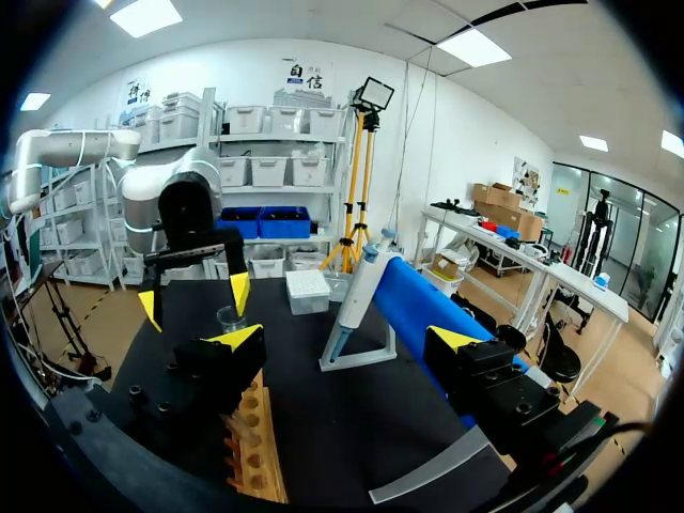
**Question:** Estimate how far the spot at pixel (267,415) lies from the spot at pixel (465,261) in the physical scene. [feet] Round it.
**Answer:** 9 ft

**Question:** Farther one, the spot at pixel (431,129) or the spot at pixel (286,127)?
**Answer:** The spot at pixel (431,129)

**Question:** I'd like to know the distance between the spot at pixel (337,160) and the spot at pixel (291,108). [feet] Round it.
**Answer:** 2 ft

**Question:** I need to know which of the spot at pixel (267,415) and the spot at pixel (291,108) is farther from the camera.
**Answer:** The spot at pixel (291,108)

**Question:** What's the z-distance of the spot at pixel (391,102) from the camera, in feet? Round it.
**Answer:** 7 ft

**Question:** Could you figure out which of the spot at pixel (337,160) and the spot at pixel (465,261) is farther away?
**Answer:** The spot at pixel (465,261)

